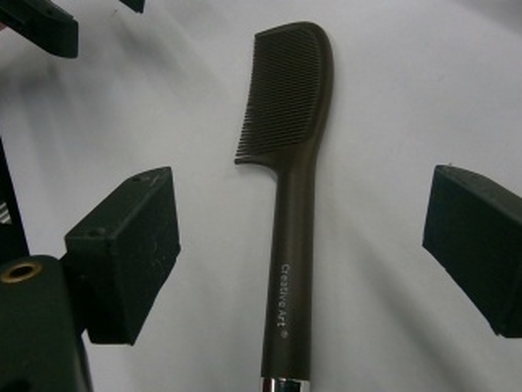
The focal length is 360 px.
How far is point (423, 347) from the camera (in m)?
0.136
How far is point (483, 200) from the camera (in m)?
0.080
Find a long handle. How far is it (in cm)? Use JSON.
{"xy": [287, 317], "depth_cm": 13.4}
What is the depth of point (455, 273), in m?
0.090
